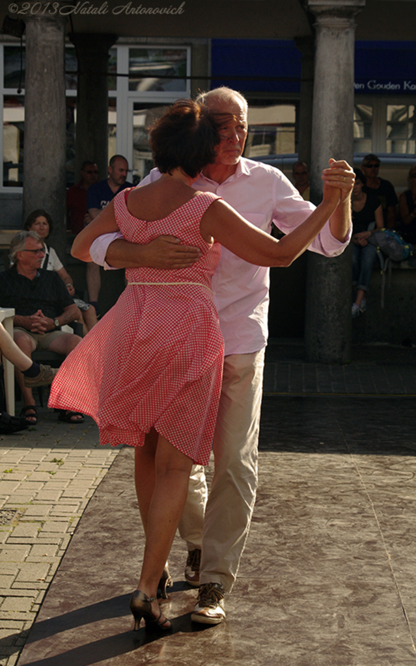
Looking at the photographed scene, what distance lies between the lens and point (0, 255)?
10.2m

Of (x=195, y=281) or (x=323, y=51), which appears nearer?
(x=195, y=281)

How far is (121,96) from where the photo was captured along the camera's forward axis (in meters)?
21.9

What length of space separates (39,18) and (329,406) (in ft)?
18.0

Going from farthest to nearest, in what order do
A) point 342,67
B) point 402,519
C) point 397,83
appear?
1. point 397,83
2. point 342,67
3. point 402,519

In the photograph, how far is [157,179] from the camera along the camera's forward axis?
350cm

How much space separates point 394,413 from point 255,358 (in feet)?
14.1

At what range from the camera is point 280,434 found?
6.83 metres

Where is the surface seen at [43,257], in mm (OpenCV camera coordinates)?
(-1381, -636, 7828)

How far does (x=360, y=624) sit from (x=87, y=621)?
3.35ft

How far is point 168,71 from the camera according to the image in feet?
71.4

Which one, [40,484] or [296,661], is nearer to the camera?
[296,661]

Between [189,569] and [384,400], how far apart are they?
4687mm

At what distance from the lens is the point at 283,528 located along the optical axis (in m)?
4.60

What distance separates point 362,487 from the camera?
539 centimetres

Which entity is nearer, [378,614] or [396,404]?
[378,614]

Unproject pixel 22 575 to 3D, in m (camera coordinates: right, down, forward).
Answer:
(-0.78, 1.02, 3.92)

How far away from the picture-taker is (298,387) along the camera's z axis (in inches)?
347

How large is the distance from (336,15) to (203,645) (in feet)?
26.8

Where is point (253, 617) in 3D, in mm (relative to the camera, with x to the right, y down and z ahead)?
(173, 1081, 3543)

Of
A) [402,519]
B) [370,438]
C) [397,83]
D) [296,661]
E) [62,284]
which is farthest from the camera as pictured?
[397,83]

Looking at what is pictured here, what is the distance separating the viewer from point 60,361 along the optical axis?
778cm

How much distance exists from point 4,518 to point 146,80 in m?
18.3
